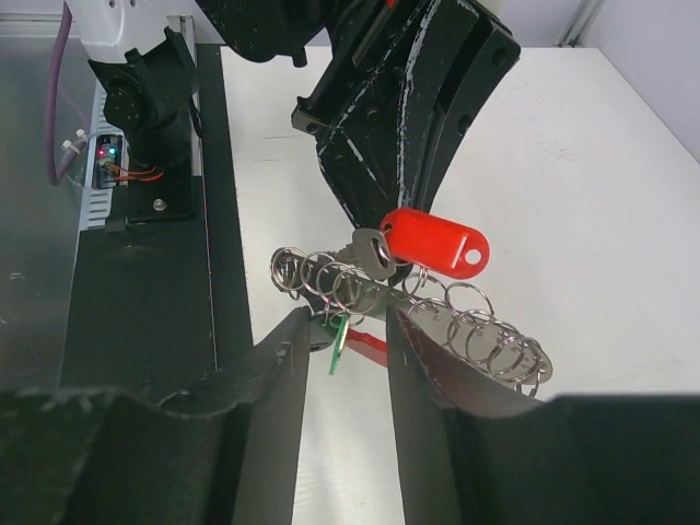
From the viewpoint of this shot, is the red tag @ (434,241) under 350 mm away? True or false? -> True.
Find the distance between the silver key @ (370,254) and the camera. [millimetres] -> ~191 mm.
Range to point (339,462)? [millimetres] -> ~362 mm.
